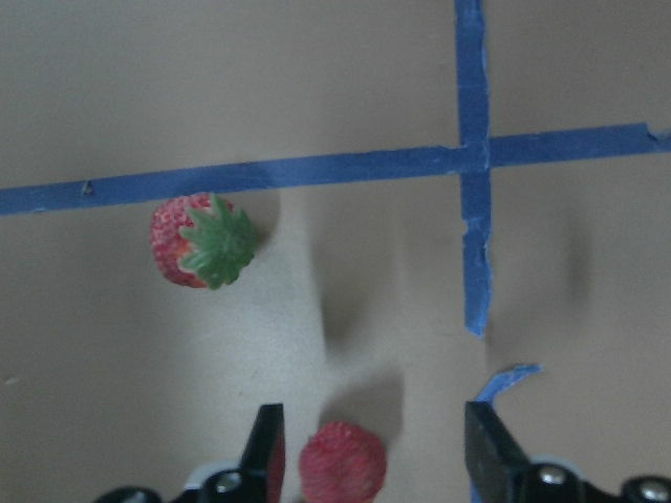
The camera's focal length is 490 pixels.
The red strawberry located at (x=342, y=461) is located 0.9 in from the end effector's fingertips.
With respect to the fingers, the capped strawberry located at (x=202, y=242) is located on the left.
